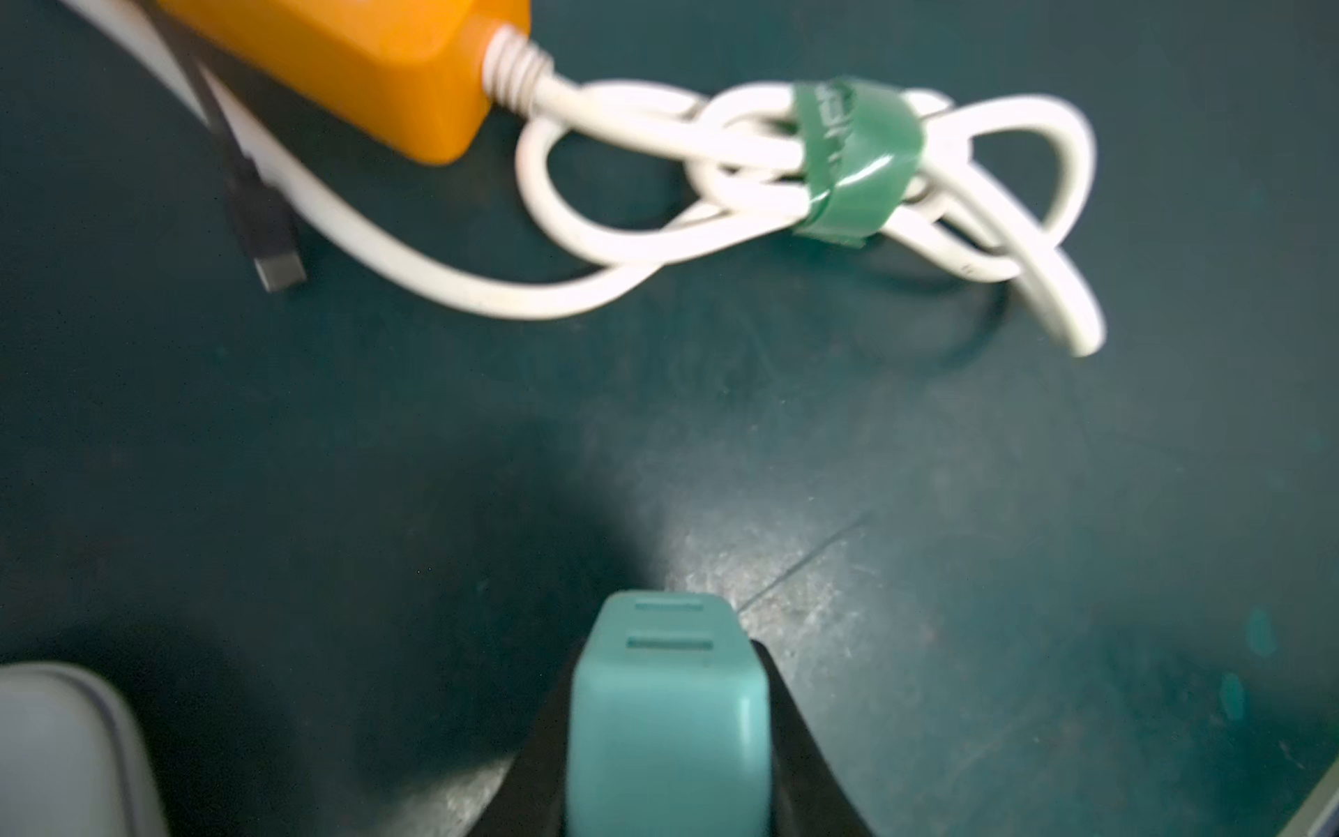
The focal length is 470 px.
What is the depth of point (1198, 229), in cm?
19.1
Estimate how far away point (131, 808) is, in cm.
8.0
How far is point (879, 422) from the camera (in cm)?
14.2
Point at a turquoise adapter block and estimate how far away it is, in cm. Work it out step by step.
Pixel: (671, 716)
Endpoints: (570, 714), (769, 714)
Size in pixels = 769 - 570 = 199 px
Physical size ~ 2.8 cm
Distance from the camera = focal length * physical size / size in pixels = 470 * 2.8 / 199 = 6.6 cm
